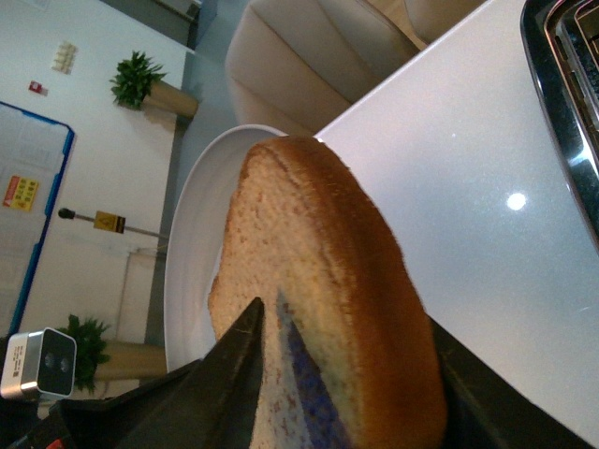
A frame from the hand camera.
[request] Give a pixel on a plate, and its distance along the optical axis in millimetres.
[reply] (192, 243), 269 mm
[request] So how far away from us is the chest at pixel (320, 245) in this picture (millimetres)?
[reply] I can't see the chest here.
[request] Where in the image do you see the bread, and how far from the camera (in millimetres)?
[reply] (318, 263), 75 mm
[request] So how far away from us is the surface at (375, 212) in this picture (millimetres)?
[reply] Maybe 77 mm.
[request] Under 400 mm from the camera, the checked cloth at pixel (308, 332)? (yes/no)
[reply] There isn't a checked cloth in this view.
